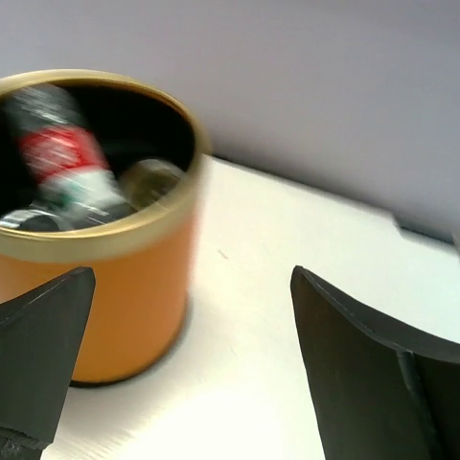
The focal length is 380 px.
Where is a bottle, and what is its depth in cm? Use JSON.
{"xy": [63, 155], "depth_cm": 33.5}
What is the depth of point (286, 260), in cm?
59.4
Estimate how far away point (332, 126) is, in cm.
63.1
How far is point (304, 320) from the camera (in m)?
0.133
